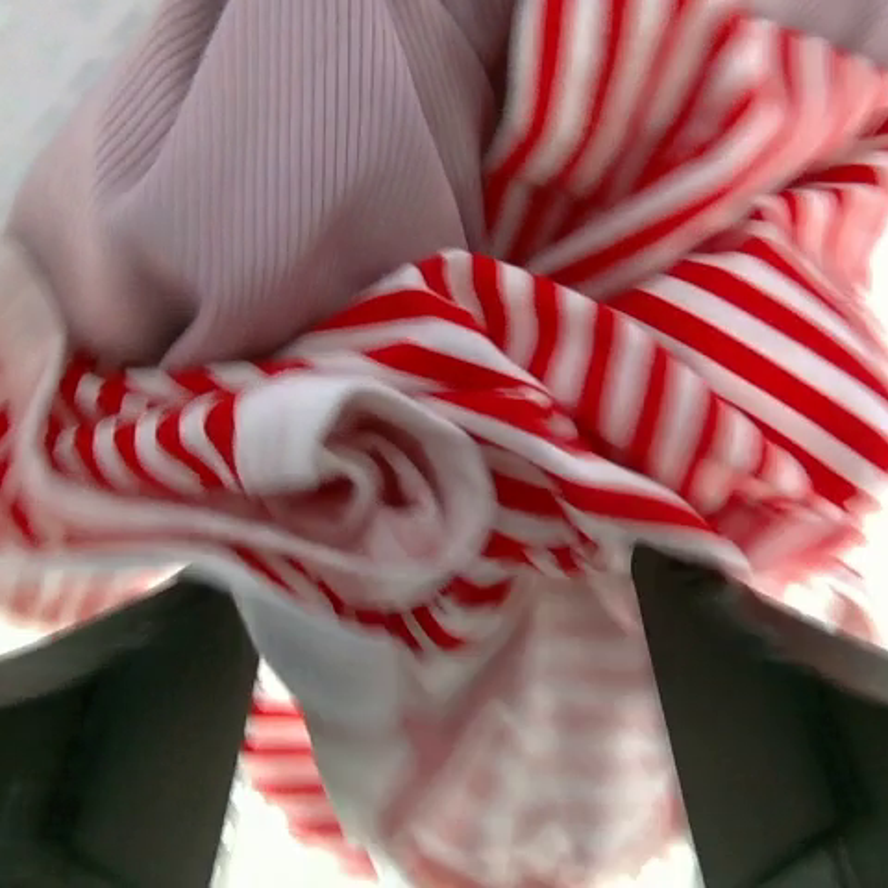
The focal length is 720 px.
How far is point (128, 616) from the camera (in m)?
0.10
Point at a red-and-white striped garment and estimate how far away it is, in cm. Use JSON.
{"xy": [661, 365], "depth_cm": 11.6}
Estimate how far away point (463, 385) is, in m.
0.11
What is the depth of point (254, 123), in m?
0.11
